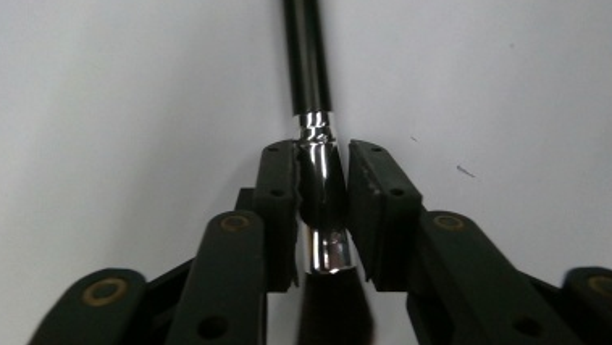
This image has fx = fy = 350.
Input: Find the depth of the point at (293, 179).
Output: 3.1 in.
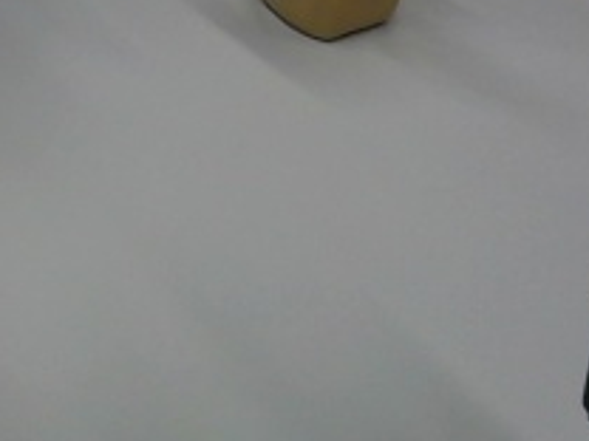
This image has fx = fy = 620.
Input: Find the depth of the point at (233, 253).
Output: 9.1 in.
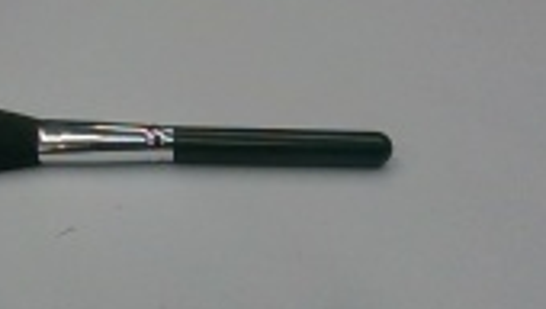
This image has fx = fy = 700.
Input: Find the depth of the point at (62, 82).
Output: 10.5 in.
